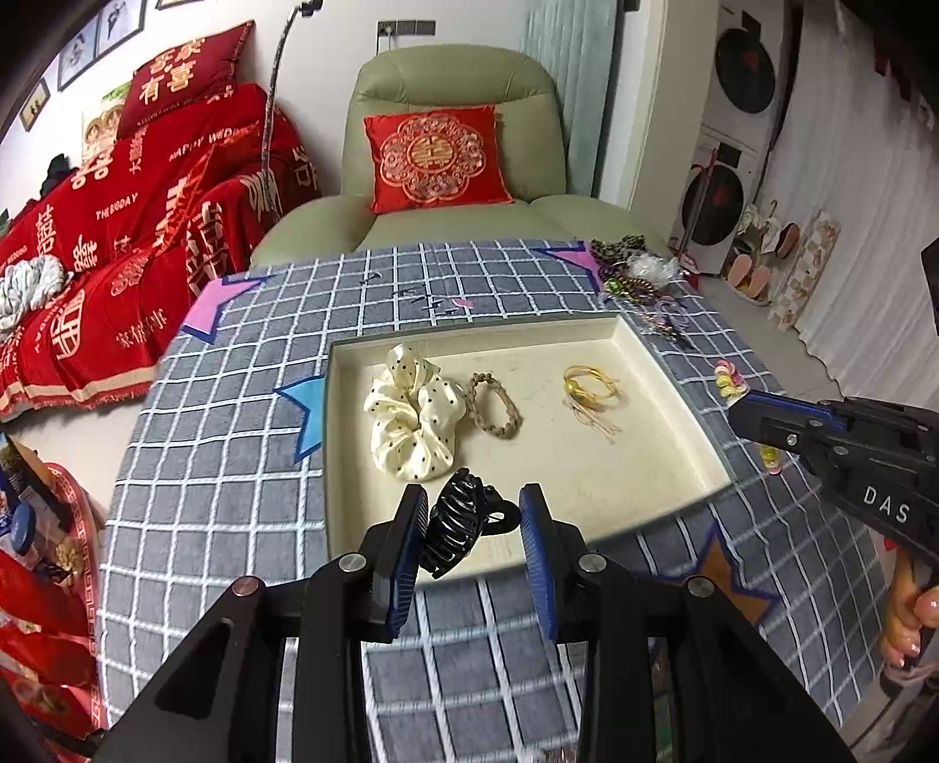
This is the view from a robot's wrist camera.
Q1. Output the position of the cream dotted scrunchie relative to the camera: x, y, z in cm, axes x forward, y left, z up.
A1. 25.5, 4.4, -1.3

